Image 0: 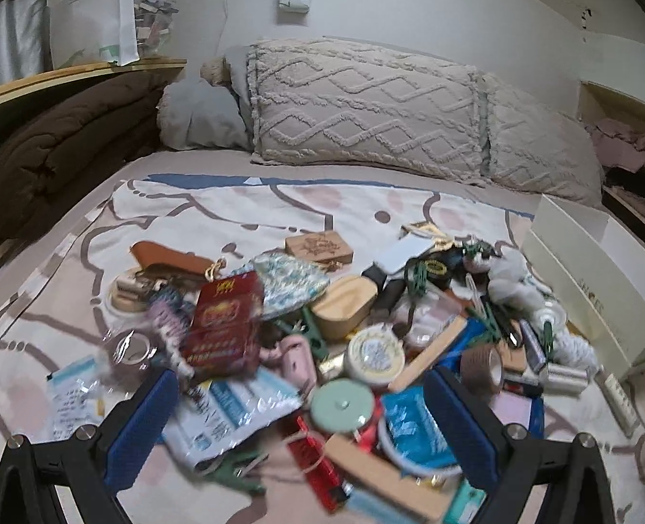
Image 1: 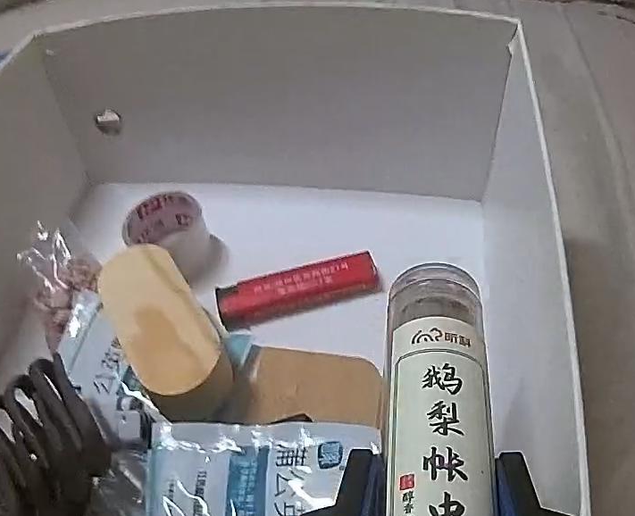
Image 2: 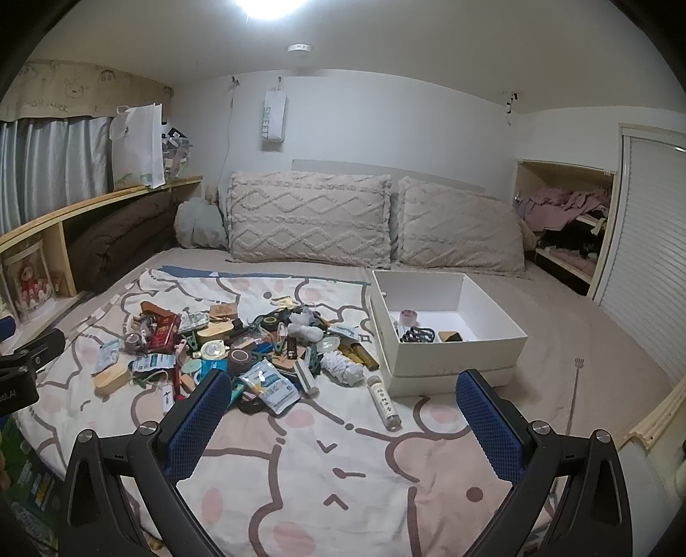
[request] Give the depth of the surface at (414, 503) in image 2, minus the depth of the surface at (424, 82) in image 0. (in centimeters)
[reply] -42.5 cm
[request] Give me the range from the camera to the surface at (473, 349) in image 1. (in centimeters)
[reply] 11.8 cm
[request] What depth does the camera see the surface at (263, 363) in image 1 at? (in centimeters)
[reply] 23.6 cm
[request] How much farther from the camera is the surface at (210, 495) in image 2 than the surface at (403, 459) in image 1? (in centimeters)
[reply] 11.9 cm
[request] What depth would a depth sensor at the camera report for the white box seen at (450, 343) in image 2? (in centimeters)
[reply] 38.6 cm
